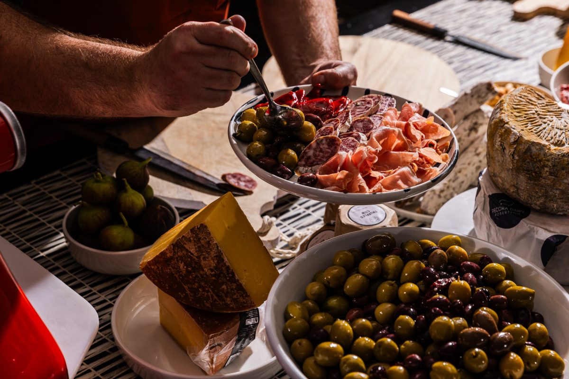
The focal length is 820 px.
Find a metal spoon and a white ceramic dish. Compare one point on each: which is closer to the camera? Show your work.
Metal spoon: pixel (274, 109), depth ≈ 104.2 cm
White ceramic dish: pixel (334, 194), depth ≈ 91.6 cm
Comparison: 91.6 < 104.2
Answer: white ceramic dish
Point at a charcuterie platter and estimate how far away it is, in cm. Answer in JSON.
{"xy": [346, 145], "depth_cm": 101.7}
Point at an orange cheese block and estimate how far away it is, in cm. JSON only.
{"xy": [213, 261], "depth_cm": 91.4}
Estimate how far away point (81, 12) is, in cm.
134.3
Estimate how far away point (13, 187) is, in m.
1.28
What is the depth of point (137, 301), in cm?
103.0
